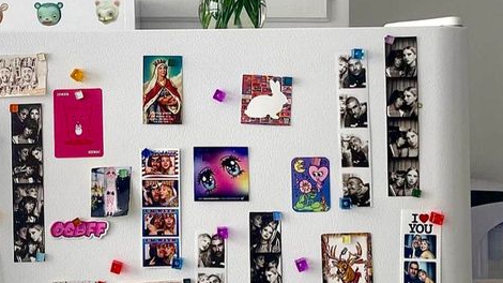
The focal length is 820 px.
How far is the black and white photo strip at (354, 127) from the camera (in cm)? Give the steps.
Edge pixels: (353, 49), (356, 207)
True span: about 20.4 cm
Span in pixels = sqrt((356 - 353)^2 + (207 - 49)^2) = 158 px
Depth = focal length * true span / span in pixels = 820 * 20.4 / 158 = 105.9 cm
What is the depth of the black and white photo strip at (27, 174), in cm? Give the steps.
Edge pixels: (25, 103), (29, 262)
True span: about 20.6 cm
Span in pixels = sqrt((29 - 25)^2 + (262 - 103)^2) = 159 px
Depth = focal length * true span / span in pixels = 820 * 20.6 / 159 = 106.2 cm
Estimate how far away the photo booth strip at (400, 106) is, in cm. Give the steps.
Edge pixels: (401, 37), (404, 197)
True span: about 20.5 cm
Span in pixels = sqrt((404 - 401)^2 + (197 - 37)^2) = 160 px
Depth = focal length * true span / span in pixels = 820 * 20.5 / 160 = 105.1 cm
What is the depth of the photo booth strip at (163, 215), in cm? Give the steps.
Edge pixels: (161, 150), (160, 267)
True span: about 15.2 cm
Span in pixels = sqrt((161 - 160)^2 + (267 - 150)^2) = 117 px
Depth = focal length * true span / span in pixels = 820 * 15.2 / 117 = 106.5 cm
